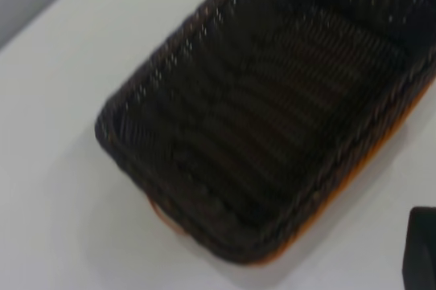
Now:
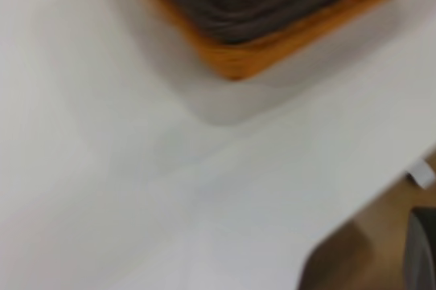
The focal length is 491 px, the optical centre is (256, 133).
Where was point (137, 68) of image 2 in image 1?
[211, 269]
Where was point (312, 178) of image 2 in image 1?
out of view
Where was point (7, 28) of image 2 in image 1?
[97, 264]
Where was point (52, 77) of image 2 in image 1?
out of view
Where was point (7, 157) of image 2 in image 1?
out of view
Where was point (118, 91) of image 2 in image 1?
out of view
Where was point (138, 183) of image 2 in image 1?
out of view
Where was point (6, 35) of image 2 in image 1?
[99, 271]
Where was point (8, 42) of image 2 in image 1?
[102, 278]
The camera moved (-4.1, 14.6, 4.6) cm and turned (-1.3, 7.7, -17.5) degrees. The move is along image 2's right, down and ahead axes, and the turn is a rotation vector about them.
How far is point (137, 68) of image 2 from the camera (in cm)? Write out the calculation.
In image 1: (211, 269)
Lens distortion: small
With the camera's turn undone = (211, 269) rotated by (1.3, -7.7, 17.5) degrees = (106, 230)
Shift in y = 230 - 68 = 162 px
Pixels from centre = 230 - 133 = 97 px
Depth = (focal length · move down - pixels from centre · move ahead) / shift = (491 · 14.6 - 97 · 4.6) / 162 = (7168.6 - 446.2) / 162 = 6722.4 / 162 = 41.5 cm
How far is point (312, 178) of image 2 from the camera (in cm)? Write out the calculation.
In image 1: out of view, so can't triangulate
Depth ≈ 39.3 cm
